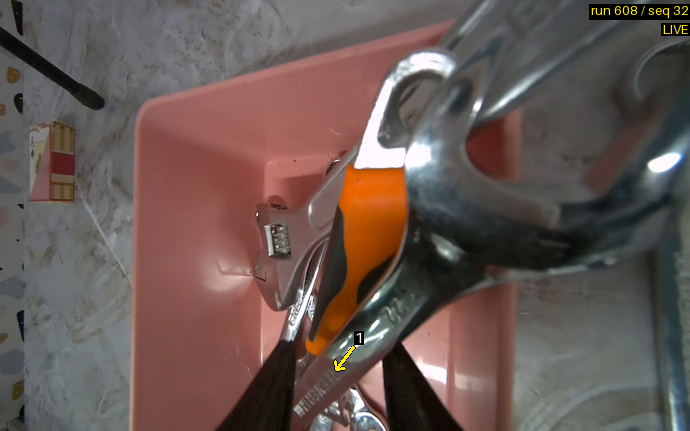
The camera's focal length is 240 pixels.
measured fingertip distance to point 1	0.8 cm.
